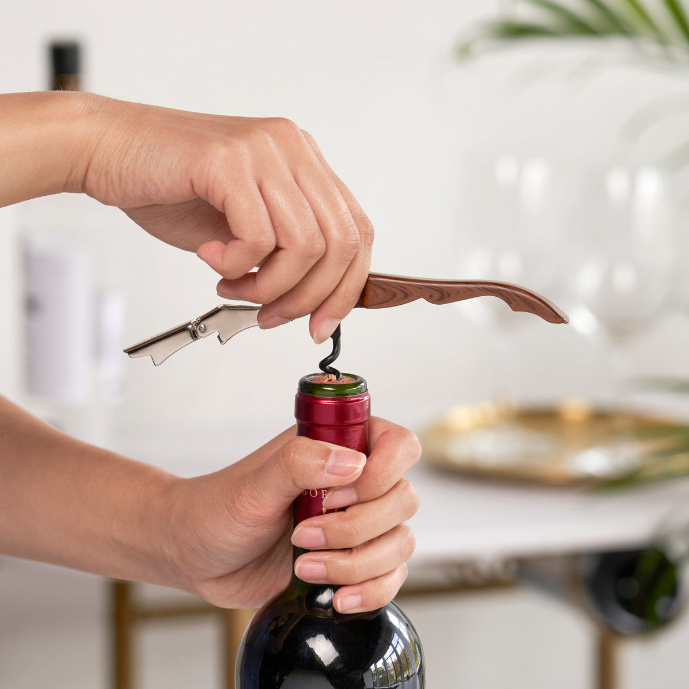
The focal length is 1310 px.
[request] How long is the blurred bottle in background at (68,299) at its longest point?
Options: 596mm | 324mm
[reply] 324mm
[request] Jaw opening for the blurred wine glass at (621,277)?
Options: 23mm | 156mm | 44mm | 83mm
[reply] 83mm
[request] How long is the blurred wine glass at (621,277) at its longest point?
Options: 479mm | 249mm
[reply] 249mm
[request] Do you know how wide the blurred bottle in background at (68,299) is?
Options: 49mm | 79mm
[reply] 79mm
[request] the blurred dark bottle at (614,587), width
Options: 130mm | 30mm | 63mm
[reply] 63mm
